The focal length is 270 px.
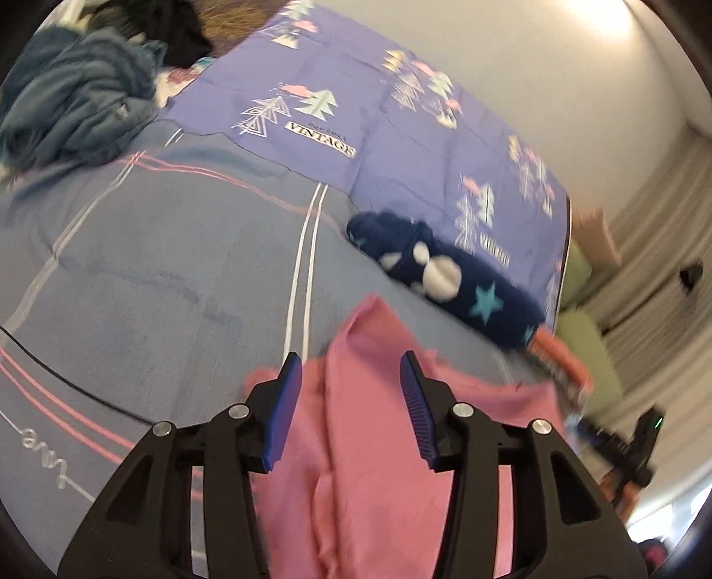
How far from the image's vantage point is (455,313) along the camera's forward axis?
1.247 feet

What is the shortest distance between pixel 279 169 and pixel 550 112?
124.6 cm

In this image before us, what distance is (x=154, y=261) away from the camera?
0.661 feet

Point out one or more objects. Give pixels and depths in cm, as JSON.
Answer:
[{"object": "grey-blue striped bedspread", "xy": [155, 276], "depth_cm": 19.2}, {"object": "pink soft cotton garment", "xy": [356, 445], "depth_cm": 15.6}]

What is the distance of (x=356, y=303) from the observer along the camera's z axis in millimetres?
258

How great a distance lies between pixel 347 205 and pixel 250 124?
0.950 ft

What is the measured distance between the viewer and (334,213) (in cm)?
41.9

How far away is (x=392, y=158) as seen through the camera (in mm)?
622

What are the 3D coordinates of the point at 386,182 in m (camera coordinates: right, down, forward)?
(0.073, -0.239, 0.578)

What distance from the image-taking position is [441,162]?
700mm

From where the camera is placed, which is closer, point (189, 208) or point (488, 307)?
point (189, 208)

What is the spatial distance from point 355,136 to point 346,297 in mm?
508

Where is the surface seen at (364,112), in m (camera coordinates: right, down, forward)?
(0.029, -0.489, 0.643)

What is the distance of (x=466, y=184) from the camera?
73.6cm

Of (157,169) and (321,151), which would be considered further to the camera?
(321,151)

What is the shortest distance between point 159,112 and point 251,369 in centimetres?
56.1

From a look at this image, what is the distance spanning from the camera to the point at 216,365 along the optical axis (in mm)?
162

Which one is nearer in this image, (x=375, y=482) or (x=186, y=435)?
(x=186, y=435)
